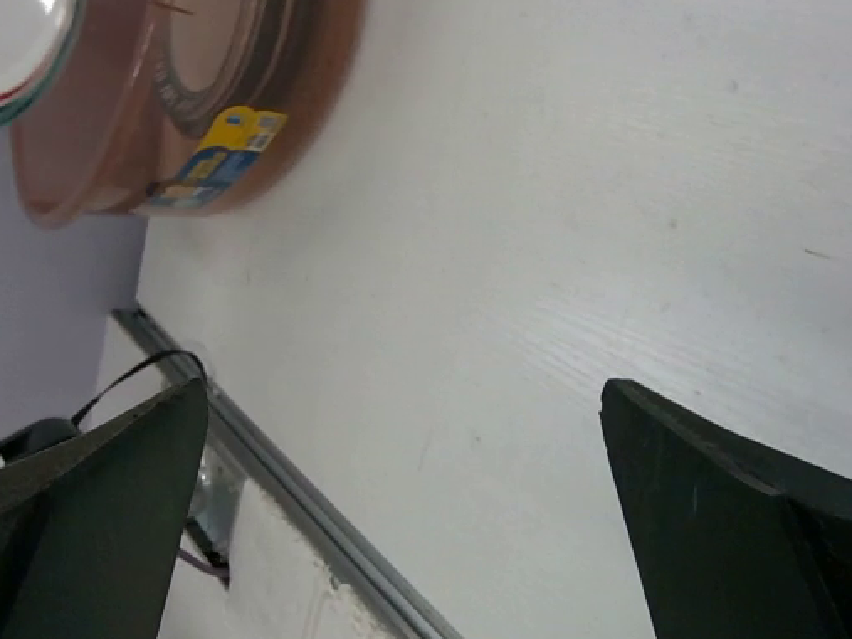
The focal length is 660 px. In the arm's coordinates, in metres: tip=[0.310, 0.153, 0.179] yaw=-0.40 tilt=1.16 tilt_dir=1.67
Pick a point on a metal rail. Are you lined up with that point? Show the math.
Metal rail: pixel (422, 631)
Where the gripper would land if lowered vertically: (742, 373)
Gap right in the image ≈ -0.203 m
Gap up in the image ≈ -0.165 m
Image right, in the arm's axes = (cos(yaw), sin(yaw)) = (cos(-0.40), sin(-0.40)) = (0.921, -0.389)
Image up, in the arm's axes = (-sin(yaw), cos(yaw)) = (0.389, 0.921)
Move = gap right × image right + gap up × image up = -0.203 × (0.921, -0.389) + (-0.165) × (0.389, 0.921) = (-0.251, -0.073) m
New position = tip + move = (0.310, 0.153) + (-0.251, -0.073) = (0.059, 0.080) m
Length of the move = √((-0.251)² + (-0.073)²) = 0.261 m
Lined up (within 0.02 m)? 0.261 ≥ 0.02, so no
